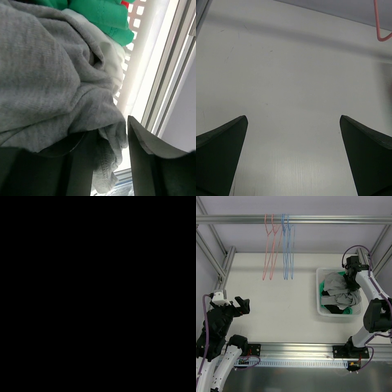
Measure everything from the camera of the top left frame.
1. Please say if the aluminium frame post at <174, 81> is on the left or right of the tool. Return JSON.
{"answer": "right"}
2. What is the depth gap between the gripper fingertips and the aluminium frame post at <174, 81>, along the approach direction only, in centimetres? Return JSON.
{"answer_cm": 13.7}
